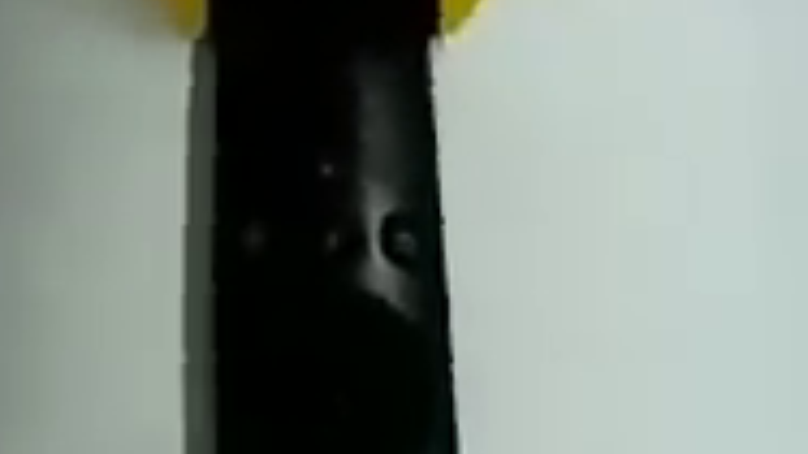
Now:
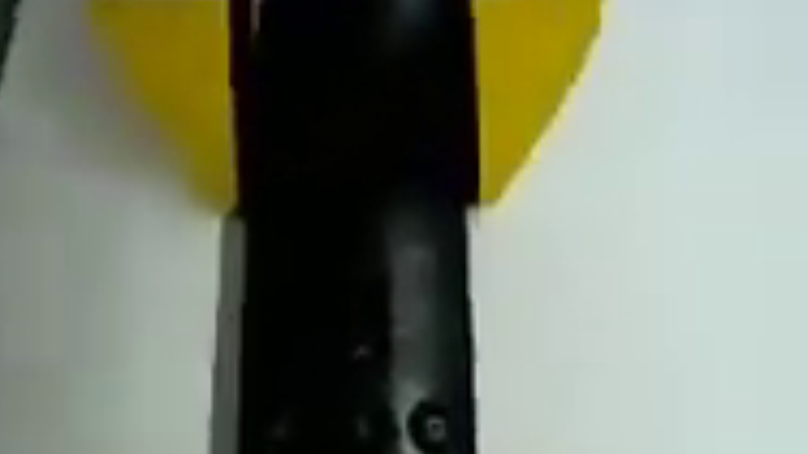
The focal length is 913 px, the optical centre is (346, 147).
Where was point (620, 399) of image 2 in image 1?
[587, 230]
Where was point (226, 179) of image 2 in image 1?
[196, 2]
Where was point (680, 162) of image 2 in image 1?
[640, 9]
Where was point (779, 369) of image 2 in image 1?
[740, 208]
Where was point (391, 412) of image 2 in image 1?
[360, 221]
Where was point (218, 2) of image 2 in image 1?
out of view
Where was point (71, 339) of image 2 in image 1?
[43, 172]
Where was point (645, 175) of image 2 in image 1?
[607, 19]
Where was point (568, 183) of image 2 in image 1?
[532, 24]
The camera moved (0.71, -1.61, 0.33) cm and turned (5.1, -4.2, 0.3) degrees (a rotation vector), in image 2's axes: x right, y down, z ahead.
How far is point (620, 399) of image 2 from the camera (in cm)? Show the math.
Same point in image 1: (587, 230)
Lens distortion: too large to triangulate
Depth by eye ≈ 15.5 cm
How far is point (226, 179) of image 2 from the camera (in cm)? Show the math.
Same point in image 1: (196, 2)
Lens distortion: small
Without the rotation = (196, 2) rotated by (-5.1, 4.2, -0.3) degrees = (265, 86)
Shift in y = 86 - 179 = -93 px
Pixels from centre = 86 - 147 = -61 px
Depth = (focal length · move down - pixels from centre · move ahead) / shift = (913 · (-1.61) - (-61) · 0.33) / (-93) = (-1469.93 - (-20.13)) / (-93) = -1449.8 / (-93) = 15.6 cm
